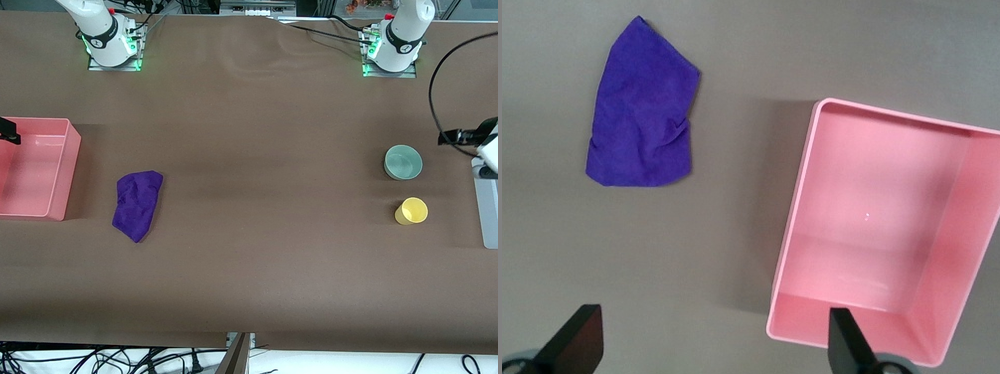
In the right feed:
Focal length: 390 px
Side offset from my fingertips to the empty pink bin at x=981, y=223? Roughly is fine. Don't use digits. right by thirty-one centimetres
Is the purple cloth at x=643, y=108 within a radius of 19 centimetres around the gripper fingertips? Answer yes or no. no
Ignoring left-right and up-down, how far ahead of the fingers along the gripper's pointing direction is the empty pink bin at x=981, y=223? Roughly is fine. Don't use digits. thirty-one centimetres
